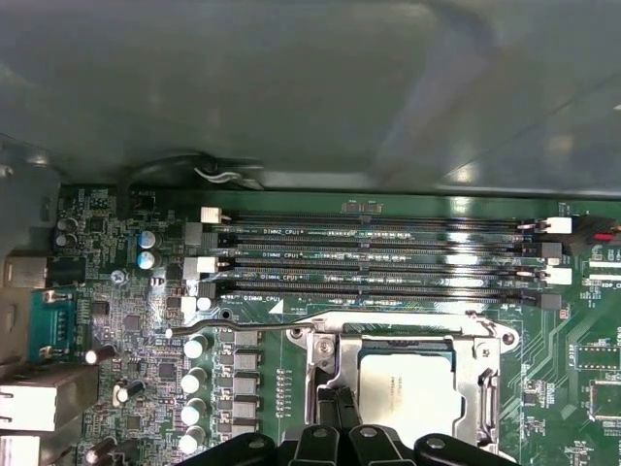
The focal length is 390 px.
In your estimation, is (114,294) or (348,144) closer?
(348,144)

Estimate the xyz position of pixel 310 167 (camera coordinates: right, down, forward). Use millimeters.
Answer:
(0, -26, 143)

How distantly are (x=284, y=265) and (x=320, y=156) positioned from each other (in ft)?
0.200

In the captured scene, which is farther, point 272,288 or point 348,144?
point 272,288

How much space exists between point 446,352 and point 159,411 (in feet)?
0.428

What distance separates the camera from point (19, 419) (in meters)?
0.145

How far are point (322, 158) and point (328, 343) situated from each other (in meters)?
0.082

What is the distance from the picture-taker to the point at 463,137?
10.2cm

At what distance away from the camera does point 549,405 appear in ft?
0.556

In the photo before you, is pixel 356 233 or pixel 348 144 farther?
pixel 356 233

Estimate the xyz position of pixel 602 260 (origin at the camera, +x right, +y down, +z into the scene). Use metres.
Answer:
(0.131, 0.010, 0.171)

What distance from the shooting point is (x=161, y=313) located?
174mm

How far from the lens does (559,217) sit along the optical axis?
15.4cm

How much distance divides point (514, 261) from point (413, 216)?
1.90 inches

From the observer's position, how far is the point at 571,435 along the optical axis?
169mm

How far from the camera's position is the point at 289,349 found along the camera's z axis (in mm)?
172

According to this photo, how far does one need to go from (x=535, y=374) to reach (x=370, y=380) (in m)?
0.075

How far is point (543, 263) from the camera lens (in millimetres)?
164

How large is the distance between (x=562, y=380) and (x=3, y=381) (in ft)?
0.765

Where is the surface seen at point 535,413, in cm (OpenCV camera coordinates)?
(10.0, 7.8, 16.9)

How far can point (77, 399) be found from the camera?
0.159 meters
